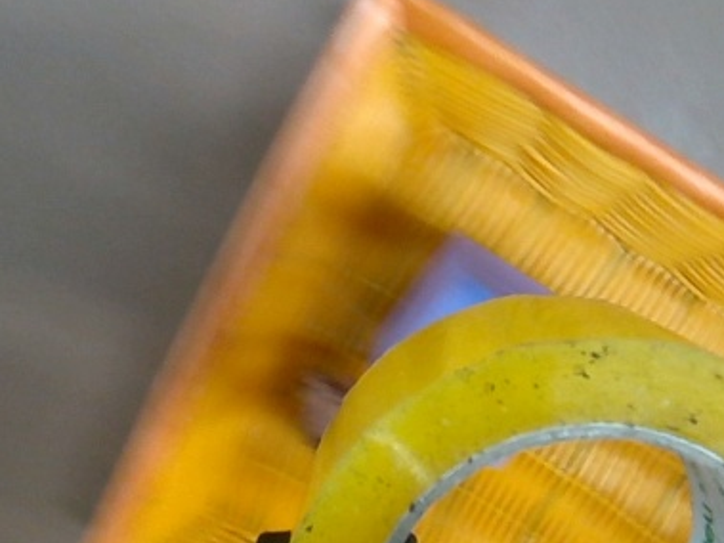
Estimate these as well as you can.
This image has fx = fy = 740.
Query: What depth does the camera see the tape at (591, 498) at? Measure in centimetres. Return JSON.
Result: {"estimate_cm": 34}
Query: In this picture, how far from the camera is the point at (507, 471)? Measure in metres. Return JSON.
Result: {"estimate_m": 0.35}
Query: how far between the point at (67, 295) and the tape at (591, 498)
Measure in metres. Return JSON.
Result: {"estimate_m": 0.26}
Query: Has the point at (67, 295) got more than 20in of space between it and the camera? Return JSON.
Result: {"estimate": false}
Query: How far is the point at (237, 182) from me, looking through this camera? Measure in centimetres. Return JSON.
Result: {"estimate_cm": 33}
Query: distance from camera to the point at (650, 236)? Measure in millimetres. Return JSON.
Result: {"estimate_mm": 293}
